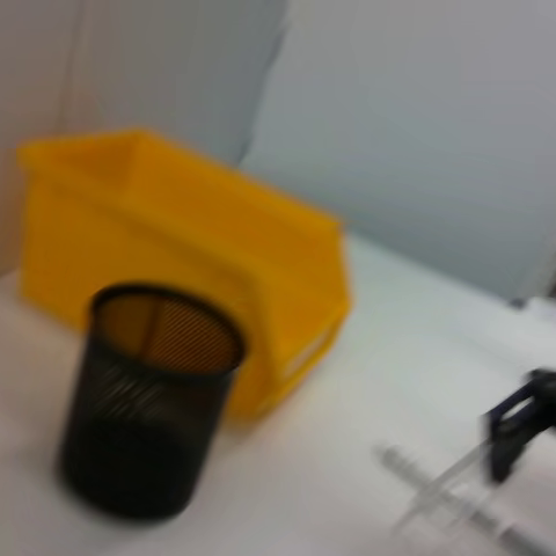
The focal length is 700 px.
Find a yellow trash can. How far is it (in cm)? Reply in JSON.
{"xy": [129, 207], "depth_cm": 43.6}
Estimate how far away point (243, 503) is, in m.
0.407
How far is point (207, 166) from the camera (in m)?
0.552
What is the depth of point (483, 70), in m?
0.824
